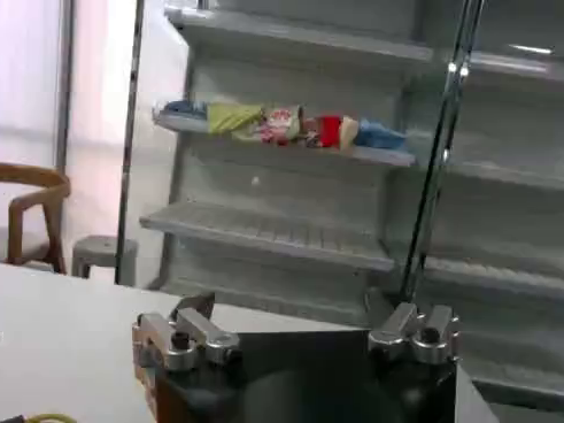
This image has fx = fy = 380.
Report the depth difference of pixel x=167, y=139 with respect to pixel x=512, y=118.
Answer:
Approx. 0.27 m
Which is nearest the camera out of pixel x=335, y=104 and pixel x=481, y=216?
Answer:
Pixel x=481, y=216
Depth of pixel x=478, y=214 from the viewer?
Answer:
Approx. 1.29 m
